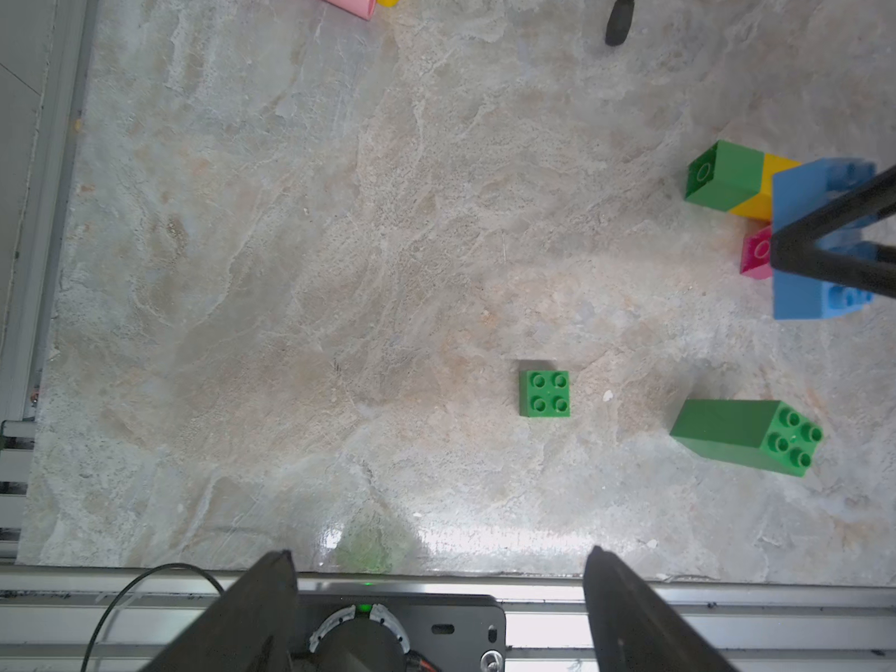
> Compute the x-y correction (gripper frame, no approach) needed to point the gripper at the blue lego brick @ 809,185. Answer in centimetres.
right: 17.3 cm / up: 7.5 cm
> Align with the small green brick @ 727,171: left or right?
right
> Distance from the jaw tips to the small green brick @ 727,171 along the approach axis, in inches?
9.8 in
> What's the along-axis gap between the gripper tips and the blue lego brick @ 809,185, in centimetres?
12.8 cm
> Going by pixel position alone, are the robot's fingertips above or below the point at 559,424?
below
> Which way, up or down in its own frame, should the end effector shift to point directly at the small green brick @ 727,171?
up
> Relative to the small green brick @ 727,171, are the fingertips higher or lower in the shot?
lower
